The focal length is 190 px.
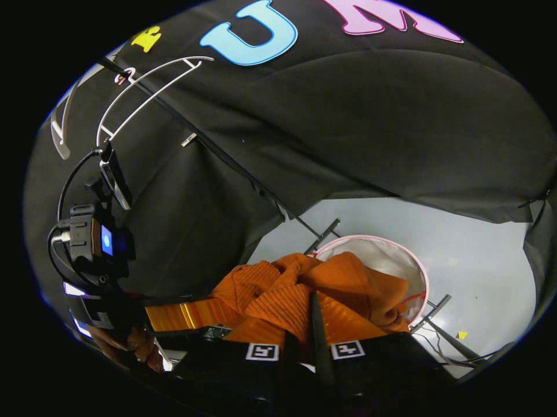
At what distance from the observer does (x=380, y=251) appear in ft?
1.848

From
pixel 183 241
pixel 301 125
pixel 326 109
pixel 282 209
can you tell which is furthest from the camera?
pixel 282 209

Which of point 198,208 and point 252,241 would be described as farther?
point 252,241

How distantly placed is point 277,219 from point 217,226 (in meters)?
0.501

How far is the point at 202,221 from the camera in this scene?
1.170 meters

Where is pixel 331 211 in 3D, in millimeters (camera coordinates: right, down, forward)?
(407, 22, 1400)

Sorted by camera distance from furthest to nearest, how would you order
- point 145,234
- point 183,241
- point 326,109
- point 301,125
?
point 183,241 → point 145,234 → point 301,125 → point 326,109

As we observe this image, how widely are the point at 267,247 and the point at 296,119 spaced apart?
1165 millimetres

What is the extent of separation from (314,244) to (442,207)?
0.922 meters

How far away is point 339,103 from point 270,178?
0.616 meters

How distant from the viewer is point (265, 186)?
107.7 cm

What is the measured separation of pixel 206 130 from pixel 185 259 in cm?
99.1

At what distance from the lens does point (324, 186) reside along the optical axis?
111.9 centimetres

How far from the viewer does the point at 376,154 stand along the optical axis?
68.9cm

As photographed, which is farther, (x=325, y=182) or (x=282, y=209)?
(x=282, y=209)

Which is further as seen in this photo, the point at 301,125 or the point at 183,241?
the point at 183,241

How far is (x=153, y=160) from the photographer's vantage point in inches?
30.19

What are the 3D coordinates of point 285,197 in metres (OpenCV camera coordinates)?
(0.046, -0.082, 1.184)

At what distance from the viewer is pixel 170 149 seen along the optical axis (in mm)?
769

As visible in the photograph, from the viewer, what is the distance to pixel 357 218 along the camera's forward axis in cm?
123.1

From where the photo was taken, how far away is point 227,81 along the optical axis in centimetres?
52.9

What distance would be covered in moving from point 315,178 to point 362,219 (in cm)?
49.0

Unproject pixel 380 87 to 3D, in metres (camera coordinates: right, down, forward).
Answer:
(0.280, -0.407, 0.367)
